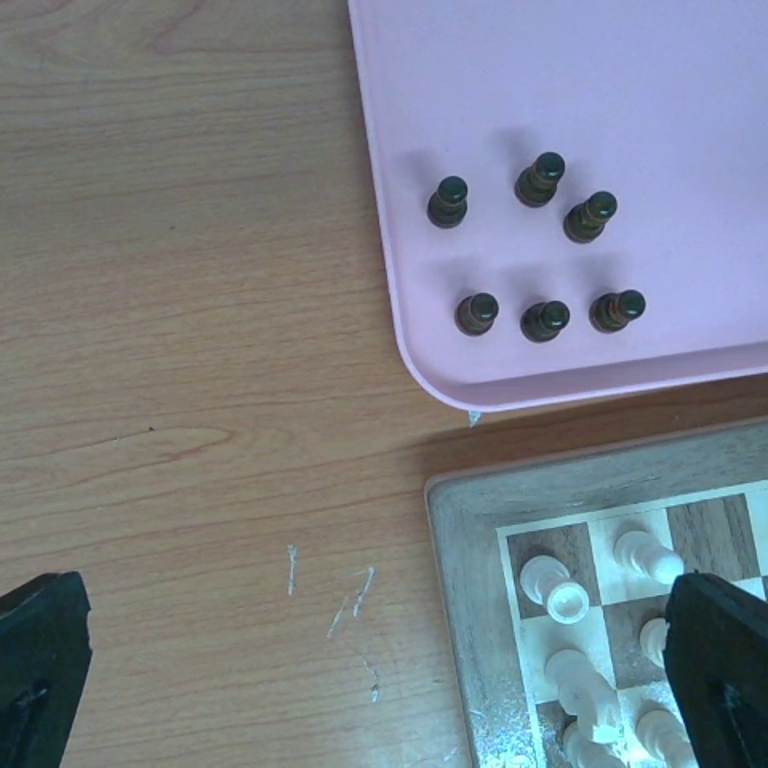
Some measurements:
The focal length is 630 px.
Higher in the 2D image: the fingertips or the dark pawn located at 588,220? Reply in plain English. The dark pawn located at 588,220 is higher in the 2D image.
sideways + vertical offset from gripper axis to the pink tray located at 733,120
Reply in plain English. To center the pink tray located at 733,120 on the tool axis, the gripper moves 14.7 centimetres right and 6.4 centimetres up.
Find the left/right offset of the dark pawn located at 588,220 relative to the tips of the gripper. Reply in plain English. The TCP must translate sideways to align with the dark pawn located at 588,220, by 8.0 centimetres right.
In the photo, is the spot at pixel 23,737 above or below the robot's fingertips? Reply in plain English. The spot at pixel 23,737 appears below the robot's fingertips in the photo.
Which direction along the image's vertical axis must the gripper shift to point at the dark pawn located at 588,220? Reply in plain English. To line up on the dark pawn located at 588,220, the camera view shows the gripper should go up.
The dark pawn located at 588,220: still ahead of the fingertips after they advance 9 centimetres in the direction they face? Yes.
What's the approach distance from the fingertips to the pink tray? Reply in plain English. Along where the gripper points, the separation between its tips and the pink tray is 20.8 centimetres.
